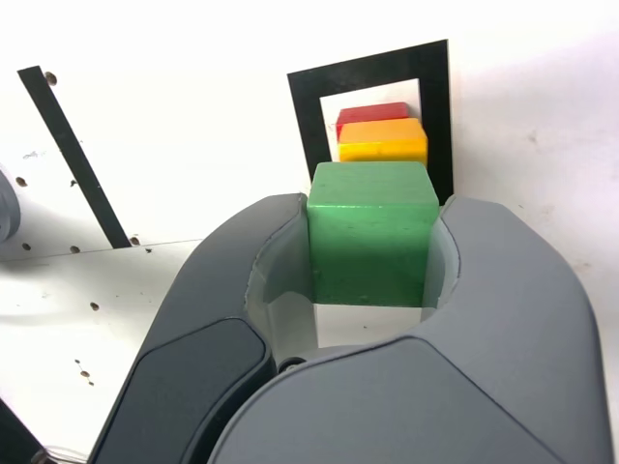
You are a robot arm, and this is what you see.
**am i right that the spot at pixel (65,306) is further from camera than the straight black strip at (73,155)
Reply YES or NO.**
YES.

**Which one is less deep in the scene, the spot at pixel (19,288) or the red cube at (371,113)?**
The red cube at (371,113), I think.

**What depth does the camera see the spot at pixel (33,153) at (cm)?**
Close to 29.7 centimetres.

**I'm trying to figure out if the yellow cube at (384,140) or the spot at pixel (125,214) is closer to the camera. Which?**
Going with the yellow cube at (384,140).

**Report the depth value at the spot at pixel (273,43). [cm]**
It's about 23.1 centimetres away.

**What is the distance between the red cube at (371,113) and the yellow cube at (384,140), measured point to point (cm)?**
~6.0 centimetres

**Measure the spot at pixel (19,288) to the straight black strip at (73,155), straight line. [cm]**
roughly 18.2 centimetres

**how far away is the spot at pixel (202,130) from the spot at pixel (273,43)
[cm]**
It comes to 7.7 centimetres.

